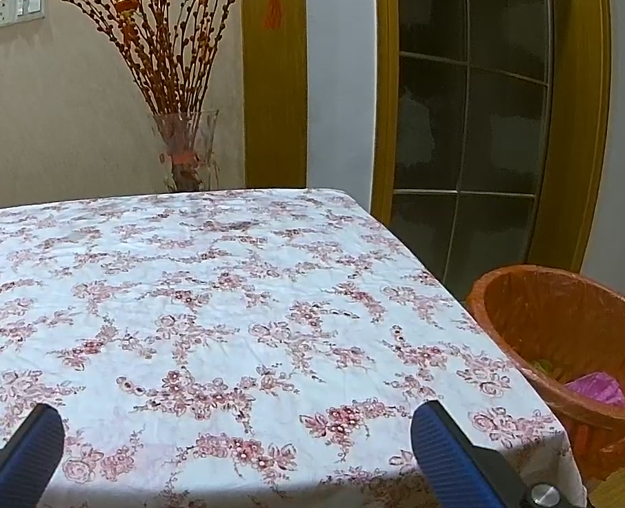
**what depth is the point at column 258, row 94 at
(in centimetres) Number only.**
102.2

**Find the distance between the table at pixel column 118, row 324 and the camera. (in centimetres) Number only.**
31.9

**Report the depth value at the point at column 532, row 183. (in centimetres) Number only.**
171.2

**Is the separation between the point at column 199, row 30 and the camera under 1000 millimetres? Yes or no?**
Yes.

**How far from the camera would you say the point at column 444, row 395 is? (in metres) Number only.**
0.272

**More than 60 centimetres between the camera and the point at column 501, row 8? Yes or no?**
Yes.

